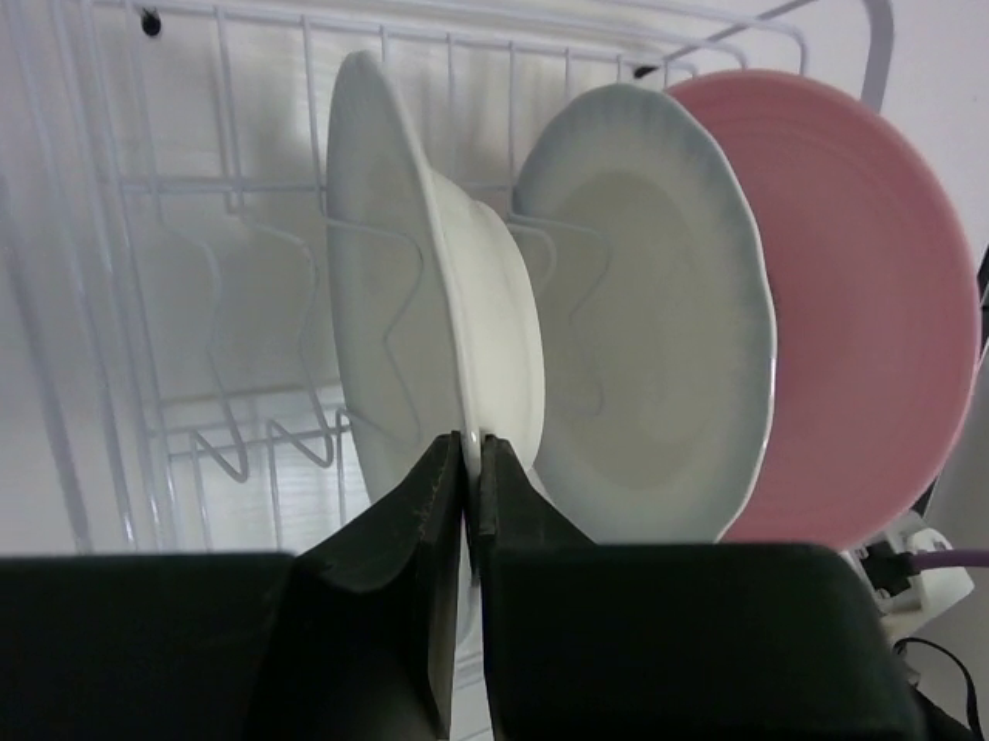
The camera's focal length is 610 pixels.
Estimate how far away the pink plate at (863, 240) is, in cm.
20.5
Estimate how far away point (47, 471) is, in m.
0.251
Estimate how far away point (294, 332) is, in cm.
28.0
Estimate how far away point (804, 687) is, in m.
0.029
